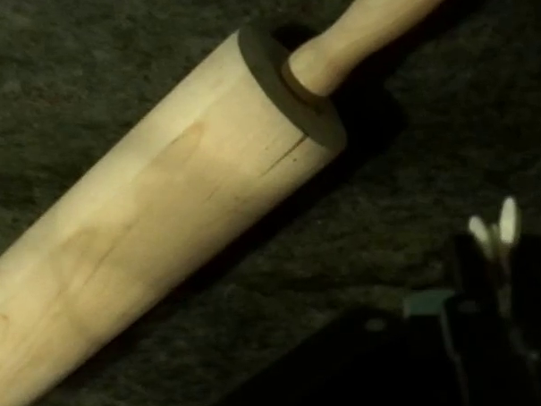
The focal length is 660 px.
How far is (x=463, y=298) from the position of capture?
0.128 metres

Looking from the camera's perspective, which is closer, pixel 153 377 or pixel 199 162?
pixel 199 162

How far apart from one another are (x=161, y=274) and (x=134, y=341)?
0.371ft

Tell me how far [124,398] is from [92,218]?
0.168 m

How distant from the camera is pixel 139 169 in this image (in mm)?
265

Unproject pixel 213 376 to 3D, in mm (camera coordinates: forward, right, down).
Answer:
(386, -32, 100)

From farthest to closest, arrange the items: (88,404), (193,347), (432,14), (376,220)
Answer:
(88,404) → (193,347) → (376,220) → (432,14)

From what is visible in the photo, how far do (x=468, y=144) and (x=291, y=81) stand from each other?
3.78 inches

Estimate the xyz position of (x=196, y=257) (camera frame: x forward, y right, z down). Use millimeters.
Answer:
(284, -30, 23)

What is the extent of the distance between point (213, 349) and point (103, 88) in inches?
6.04

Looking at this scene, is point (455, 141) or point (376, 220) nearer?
point (455, 141)

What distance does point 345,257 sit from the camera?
13.23 inches

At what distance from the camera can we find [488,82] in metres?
0.282

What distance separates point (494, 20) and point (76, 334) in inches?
8.94

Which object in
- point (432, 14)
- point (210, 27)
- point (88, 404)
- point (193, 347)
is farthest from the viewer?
point (88, 404)

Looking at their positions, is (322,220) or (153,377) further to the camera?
(153,377)

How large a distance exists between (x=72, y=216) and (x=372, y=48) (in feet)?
0.455

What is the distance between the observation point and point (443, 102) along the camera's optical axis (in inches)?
11.42

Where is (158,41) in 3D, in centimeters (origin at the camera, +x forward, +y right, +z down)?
(30.4, -4.8, -7.2)

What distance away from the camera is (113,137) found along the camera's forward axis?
12.93 inches

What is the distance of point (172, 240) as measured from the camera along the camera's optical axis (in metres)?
0.272

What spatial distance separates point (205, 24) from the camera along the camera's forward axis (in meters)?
0.296

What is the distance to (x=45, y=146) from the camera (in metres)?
0.337
